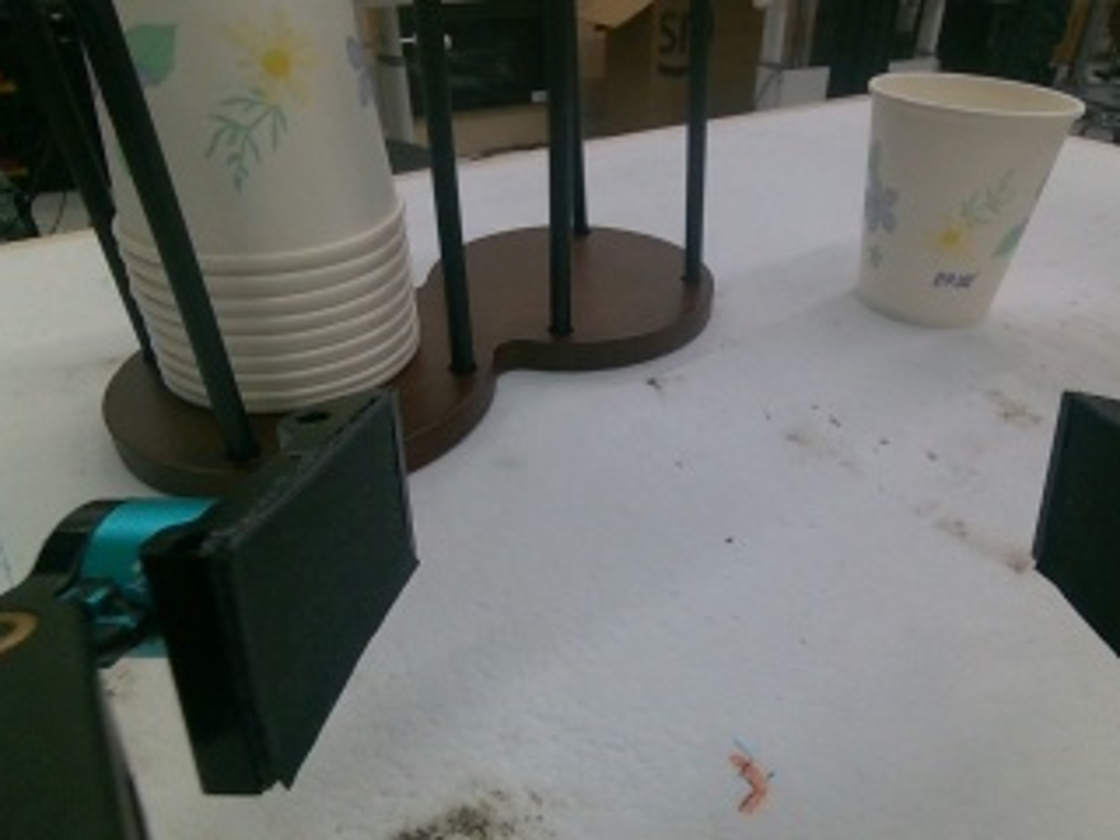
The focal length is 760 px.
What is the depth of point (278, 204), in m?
0.181
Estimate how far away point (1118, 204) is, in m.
0.450
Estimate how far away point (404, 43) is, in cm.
171.8
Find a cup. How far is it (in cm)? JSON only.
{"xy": [960, 197], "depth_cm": 26.5}
